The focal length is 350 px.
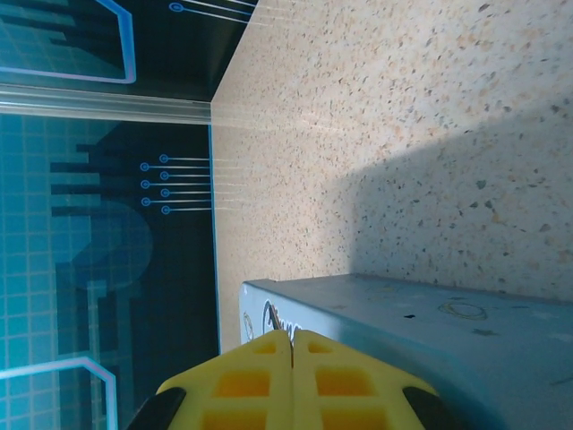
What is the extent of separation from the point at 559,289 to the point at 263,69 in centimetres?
35.6

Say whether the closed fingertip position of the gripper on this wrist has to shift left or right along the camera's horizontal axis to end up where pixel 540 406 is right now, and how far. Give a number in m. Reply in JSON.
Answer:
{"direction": "right", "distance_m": 0.040}

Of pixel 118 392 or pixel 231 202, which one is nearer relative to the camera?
pixel 231 202

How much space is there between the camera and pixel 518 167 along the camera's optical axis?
0.415 ft

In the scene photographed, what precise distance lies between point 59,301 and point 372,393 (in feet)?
2.50

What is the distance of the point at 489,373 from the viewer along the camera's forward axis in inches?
2.49

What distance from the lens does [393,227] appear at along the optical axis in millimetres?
193

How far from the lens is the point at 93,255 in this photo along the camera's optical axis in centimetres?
68.9

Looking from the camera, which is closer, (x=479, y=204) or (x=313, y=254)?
(x=479, y=204)

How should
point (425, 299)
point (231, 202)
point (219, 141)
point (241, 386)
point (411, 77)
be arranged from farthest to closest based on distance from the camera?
point (219, 141) > point (231, 202) > point (411, 77) > point (425, 299) > point (241, 386)

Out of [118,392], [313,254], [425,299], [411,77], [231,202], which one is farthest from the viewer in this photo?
[118,392]

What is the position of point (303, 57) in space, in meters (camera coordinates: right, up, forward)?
(0.013, 0.136, 0.295)

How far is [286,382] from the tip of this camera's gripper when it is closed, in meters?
0.03

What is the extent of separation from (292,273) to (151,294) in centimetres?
49.8

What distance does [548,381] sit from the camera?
61mm

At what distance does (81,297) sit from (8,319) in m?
0.12

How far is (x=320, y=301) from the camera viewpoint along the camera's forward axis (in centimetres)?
12.8

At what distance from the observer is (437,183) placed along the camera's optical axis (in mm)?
163

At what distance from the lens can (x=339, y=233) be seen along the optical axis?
248mm

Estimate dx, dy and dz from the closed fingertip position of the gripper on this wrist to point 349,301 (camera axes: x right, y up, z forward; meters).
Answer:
(0.021, 0.005, 0.034)

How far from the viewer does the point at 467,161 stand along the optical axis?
14.7 cm

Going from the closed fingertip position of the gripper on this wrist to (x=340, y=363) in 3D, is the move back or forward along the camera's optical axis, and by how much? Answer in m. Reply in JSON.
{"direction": "back", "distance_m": 0.021}

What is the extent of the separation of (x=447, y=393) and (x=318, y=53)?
0.26 m

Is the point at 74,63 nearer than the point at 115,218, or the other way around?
the point at 74,63

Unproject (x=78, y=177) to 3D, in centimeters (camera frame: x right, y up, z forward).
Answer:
(-41.3, 8.0, 68.5)

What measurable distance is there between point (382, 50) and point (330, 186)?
0.316ft

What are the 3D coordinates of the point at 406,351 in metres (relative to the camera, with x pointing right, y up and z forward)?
(0.026, -0.030, 0.078)
